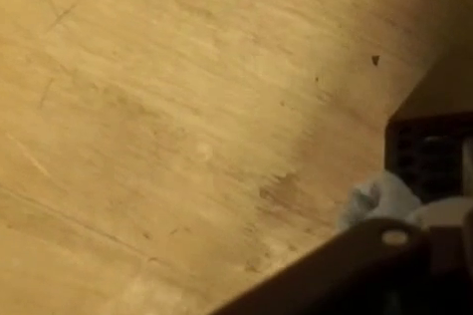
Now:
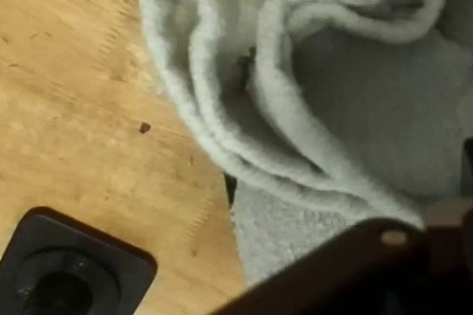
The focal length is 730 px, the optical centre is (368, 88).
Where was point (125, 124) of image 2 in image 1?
hidden
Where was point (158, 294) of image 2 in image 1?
out of view
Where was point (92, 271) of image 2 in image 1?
out of view
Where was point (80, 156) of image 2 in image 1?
out of view
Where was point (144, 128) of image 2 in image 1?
out of view
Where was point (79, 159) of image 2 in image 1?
out of view
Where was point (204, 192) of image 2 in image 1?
out of view
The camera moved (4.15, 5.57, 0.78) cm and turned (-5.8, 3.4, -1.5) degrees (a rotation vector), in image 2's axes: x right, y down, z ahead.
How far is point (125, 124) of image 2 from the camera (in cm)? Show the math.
Same point in image 1: hidden, so can't triangulate
Depth ≈ 36.8 cm
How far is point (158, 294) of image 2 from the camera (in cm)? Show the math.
Same point in image 1: out of view, so can't triangulate
Depth ≈ 41.0 cm
